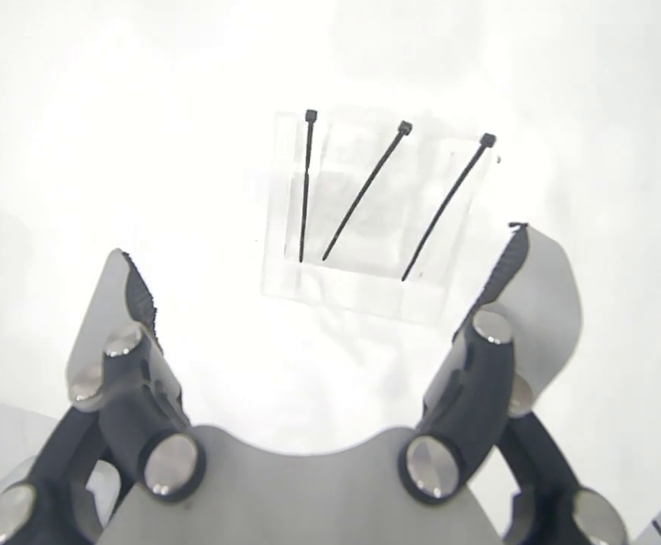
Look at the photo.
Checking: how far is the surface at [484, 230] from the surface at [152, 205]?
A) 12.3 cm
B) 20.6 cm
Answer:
B
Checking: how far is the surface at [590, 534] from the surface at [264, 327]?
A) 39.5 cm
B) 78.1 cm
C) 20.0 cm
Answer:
C
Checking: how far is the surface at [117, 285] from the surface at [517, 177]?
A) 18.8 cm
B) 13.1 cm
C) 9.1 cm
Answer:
A
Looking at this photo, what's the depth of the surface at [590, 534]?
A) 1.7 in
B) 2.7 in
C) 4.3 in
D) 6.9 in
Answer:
B
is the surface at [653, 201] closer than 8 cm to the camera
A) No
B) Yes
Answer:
A
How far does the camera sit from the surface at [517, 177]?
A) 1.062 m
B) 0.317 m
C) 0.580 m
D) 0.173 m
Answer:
D
